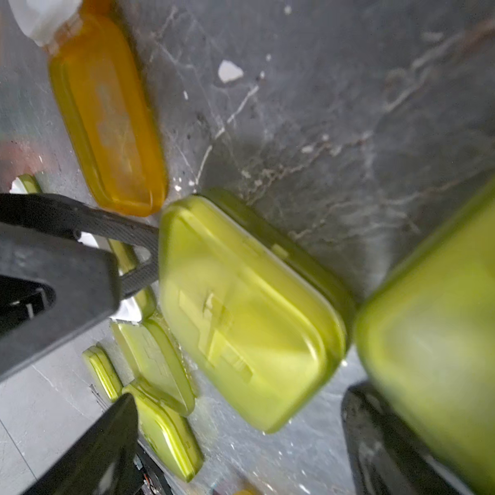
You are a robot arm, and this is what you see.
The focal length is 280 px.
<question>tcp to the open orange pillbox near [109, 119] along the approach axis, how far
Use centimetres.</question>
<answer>~8.0 centimetres</answer>
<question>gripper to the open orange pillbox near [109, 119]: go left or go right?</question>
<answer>Left</answer>
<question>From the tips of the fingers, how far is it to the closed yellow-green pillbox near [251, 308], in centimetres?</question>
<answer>~3.6 centimetres</answer>
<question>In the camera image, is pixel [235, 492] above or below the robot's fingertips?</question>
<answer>Below</answer>
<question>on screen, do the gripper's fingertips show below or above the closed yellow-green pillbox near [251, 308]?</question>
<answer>Below</answer>
